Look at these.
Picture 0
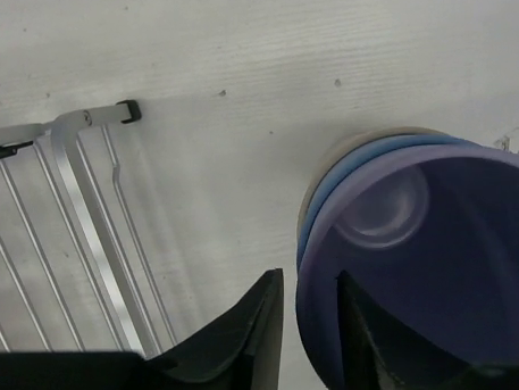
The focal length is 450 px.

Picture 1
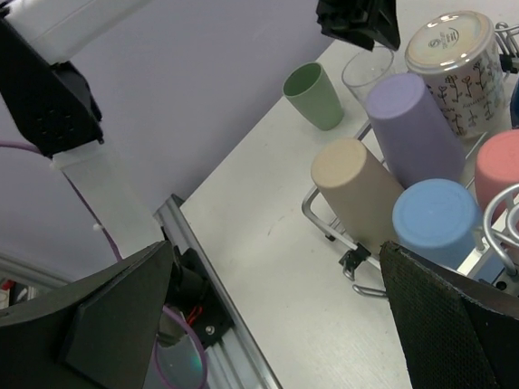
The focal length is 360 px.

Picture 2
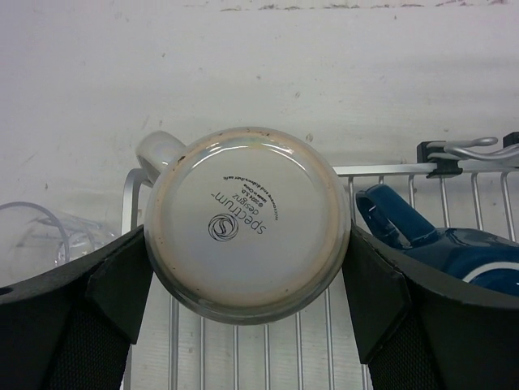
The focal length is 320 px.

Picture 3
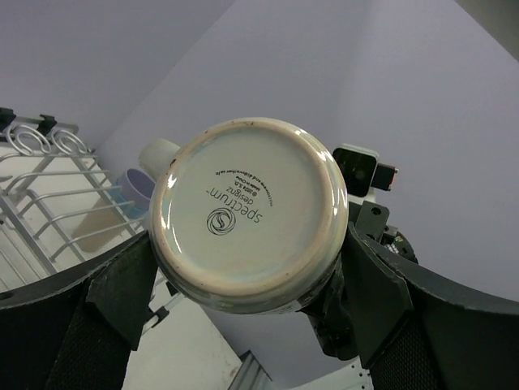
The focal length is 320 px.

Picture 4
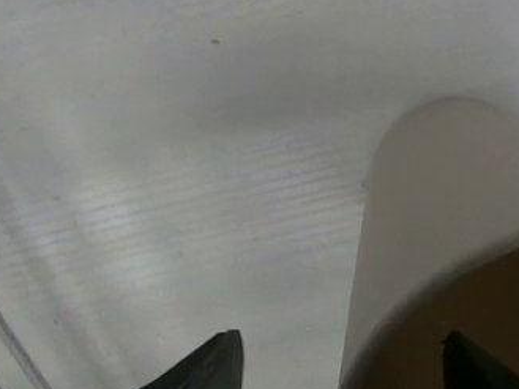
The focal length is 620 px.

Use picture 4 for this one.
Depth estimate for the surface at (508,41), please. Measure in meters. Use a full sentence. Seen from the camera, the surface at (508,41) lies at a depth of 0.194m.
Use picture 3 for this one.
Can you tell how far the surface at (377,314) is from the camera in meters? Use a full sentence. The surface at (377,314) sits 0.098m from the camera.
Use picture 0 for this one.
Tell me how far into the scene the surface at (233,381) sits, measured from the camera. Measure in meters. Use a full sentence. The surface at (233,381) has a depth from the camera of 0.079m.
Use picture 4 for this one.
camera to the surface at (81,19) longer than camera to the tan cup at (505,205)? yes
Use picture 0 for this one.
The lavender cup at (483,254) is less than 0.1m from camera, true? no
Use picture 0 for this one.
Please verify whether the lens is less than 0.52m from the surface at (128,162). yes
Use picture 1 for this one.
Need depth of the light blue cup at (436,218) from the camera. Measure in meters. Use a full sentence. The distance from the camera to the light blue cup at (436,218) is 0.254m.
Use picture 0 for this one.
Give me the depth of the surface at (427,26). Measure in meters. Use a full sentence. The camera sees the surface at (427,26) at a depth of 0.269m.
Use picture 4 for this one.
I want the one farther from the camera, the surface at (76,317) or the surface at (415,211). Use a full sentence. Between the surface at (76,317) and the surface at (415,211), the more distant from the lens is the surface at (76,317).
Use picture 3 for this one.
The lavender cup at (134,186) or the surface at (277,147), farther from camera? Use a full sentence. As for the lavender cup at (134,186) and the surface at (277,147), the farther away is the lavender cup at (134,186).
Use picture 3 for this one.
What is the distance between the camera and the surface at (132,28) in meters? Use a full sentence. As far as I can tell, the surface at (132,28) is 0.689m from the camera.
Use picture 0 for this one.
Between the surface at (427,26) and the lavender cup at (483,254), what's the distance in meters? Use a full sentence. The real-world distance between the surface at (427,26) and the lavender cup at (483,254) is approximately 0.164m.
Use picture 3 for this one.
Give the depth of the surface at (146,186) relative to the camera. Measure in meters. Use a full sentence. The surface at (146,186) sits 0.663m from the camera.
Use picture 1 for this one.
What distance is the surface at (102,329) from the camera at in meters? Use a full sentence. Relative to the camera, the surface at (102,329) sits at a depth of 0.094m.
